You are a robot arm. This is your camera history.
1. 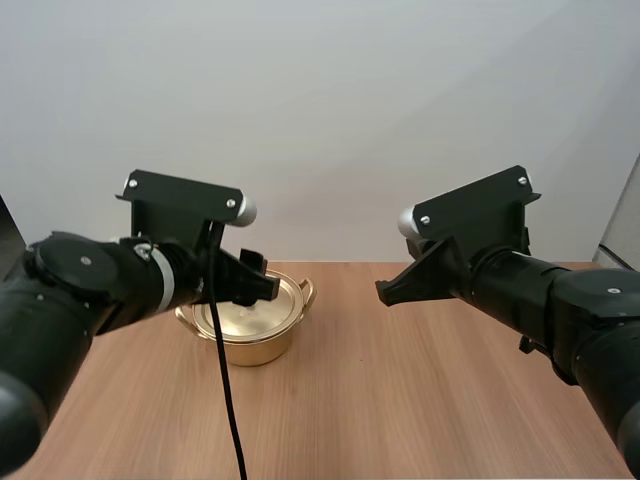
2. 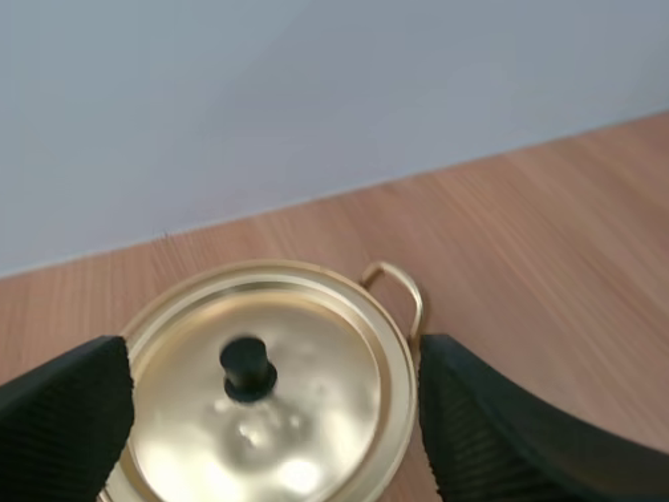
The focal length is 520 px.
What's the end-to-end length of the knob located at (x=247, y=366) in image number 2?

3.4 centimetres.

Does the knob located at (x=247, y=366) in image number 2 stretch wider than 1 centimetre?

Yes.

